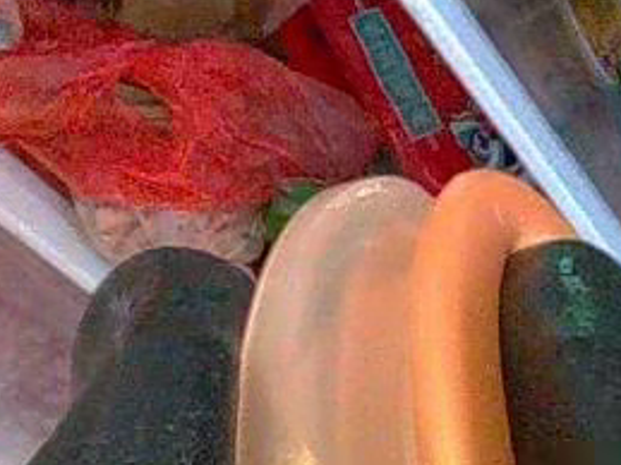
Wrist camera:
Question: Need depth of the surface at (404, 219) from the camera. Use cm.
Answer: around 10.2 centimeters

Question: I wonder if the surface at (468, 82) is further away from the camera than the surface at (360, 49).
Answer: nope

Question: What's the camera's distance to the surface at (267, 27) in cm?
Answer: around 44.4 centimeters

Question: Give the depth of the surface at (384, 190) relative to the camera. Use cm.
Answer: around 10.7 centimeters

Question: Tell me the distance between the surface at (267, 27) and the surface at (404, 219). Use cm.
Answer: around 35.5 centimeters

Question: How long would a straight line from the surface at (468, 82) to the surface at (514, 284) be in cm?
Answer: around 26.6 centimeters

